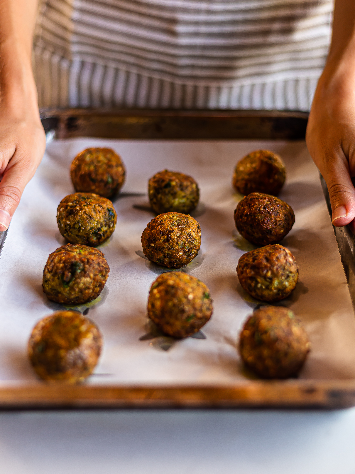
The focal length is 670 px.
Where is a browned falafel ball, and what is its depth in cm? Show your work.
Position in the image: (274, 343)
Edge pixels: (260, 308), (286, 377)
Apparent size = √((286 − 260)² + (377 − 308)²) = 74 px
Physical size ≈ 4.3 cm
Distance = focal length × physical size / apparent size = 670 × 4.3 / 74 = 38.9 cm
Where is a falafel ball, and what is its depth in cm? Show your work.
Position in the image: (64, 347)
Edge pixels: (34, 368), (95, 325)
Apparent size = √((95 − 34)² + (368 − 325)²) = 75 px
Physical size ≈ 4.3 cm
Distance = focal length × physical size / apparent size = 670 × 4.3 / 75 = 38.4 cm
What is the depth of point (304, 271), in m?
0.473
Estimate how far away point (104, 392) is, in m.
0.344
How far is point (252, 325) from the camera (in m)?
0.395
